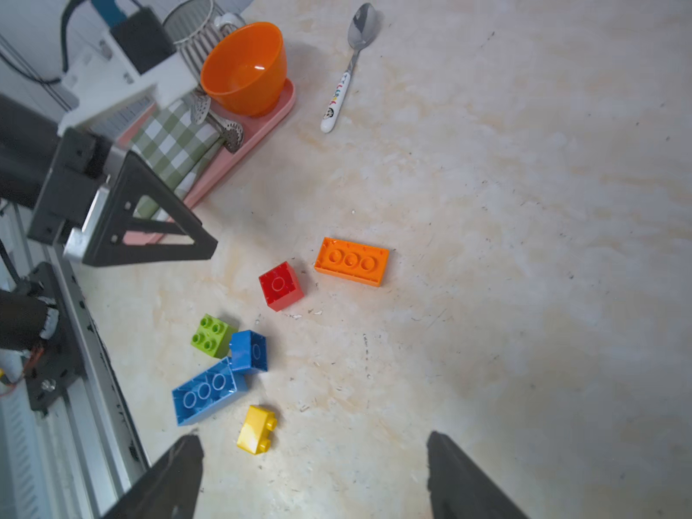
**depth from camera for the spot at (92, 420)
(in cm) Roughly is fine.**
about 27 centimetres

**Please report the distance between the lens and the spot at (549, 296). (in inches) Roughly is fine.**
about 9 inches

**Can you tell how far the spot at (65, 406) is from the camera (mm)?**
about 285 millimetres

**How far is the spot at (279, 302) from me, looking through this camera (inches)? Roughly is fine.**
about 10 inches

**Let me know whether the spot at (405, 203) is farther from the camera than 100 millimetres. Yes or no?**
yes

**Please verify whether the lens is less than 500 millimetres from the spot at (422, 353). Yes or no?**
yes

